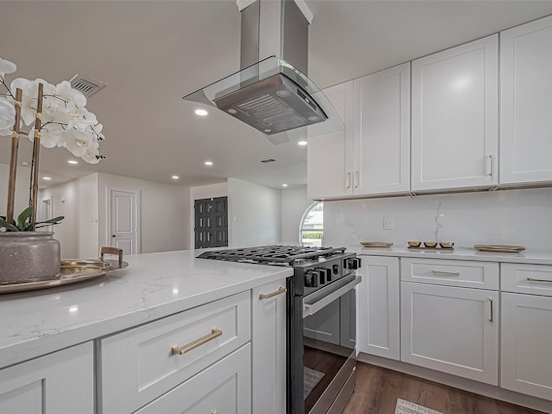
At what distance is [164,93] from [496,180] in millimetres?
2767

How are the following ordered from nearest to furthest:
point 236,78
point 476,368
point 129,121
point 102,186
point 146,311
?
point 146,311 → point 236,78 → point 476,368 → point 129,121 → point 102,186

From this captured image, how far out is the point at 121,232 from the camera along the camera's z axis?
631 cm

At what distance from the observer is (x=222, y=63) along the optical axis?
2052 millimetres

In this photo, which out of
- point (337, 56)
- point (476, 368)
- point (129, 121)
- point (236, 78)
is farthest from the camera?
point (129, 121)

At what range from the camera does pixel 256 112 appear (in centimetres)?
159

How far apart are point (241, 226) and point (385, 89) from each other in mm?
5265

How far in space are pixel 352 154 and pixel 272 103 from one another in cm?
115

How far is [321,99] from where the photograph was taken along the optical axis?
153cm

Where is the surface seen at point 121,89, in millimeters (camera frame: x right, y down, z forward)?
(-1421, -1078, 2373)

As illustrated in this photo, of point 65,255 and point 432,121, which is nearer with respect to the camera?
point 432,121

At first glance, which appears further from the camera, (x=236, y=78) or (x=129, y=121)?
(x=129, y=121)

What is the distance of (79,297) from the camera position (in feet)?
2.15

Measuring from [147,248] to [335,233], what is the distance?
19.4 ft

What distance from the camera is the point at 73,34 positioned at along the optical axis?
1686 millimetres

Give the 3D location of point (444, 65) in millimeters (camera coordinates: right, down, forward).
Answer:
(1241, -1047, 2015)

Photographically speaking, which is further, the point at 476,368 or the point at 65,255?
the point at 65,255

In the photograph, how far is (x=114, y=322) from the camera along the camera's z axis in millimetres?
520

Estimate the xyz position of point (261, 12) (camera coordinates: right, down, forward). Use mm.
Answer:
(-83, -1070, 1452)

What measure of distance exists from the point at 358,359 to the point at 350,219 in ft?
4.00

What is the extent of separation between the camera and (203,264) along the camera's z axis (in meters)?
1.28

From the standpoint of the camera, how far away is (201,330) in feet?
2.43

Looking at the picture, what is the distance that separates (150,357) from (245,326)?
0.35 metres
